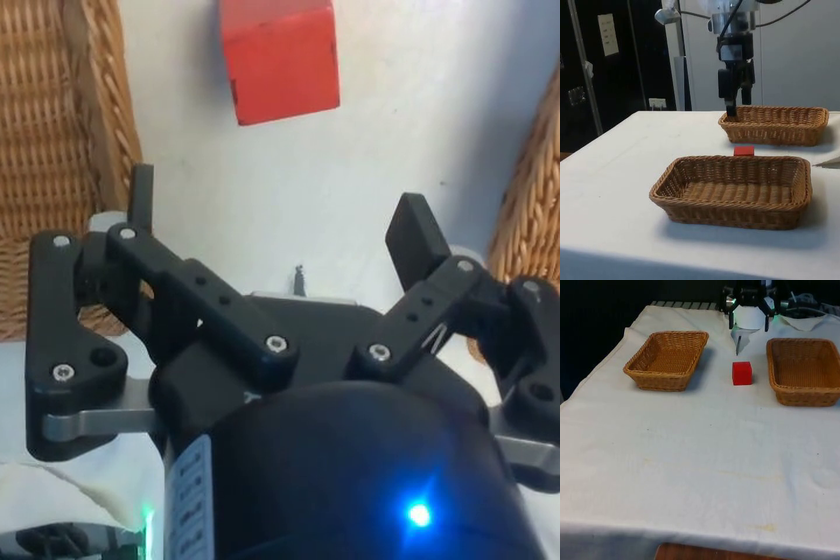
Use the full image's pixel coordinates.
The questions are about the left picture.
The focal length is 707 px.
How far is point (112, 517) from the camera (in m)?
0.621
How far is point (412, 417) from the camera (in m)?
0.114
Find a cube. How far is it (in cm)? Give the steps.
Pixel: (280, 60)
Opposite edges: (227, 63), (336, 54)
Size in pixels = √((336 - 227)² + (63 - 54)²) = 109 px
True size ≈ 4.7 cm
Distance from the camera = focal length × true size / size in pixels = 707 × 4.7 / 109 = 30.5 cm
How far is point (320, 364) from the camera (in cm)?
14.0
